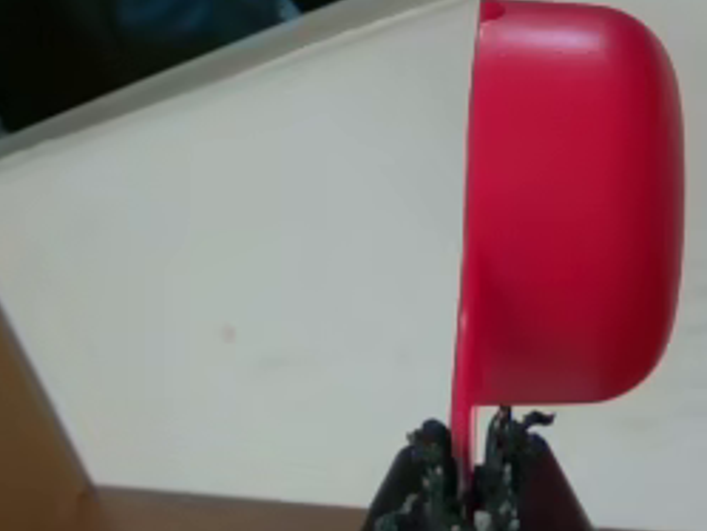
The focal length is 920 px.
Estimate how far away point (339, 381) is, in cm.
70.4
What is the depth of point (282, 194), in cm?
66.0
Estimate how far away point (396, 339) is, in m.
0.651
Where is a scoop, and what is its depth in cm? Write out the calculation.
Location: (572, 191)
Edge pixels: (561, 404), (585, 7)
Size in the image = sqrt((585 - 561)**2 + (404 - 7)**2) = 398 px
Actual size ~ 4.4 cm
Distance from the camera = focal length * actual size / size in the image = 920 * 4.4 / 398 = 10.2 cm
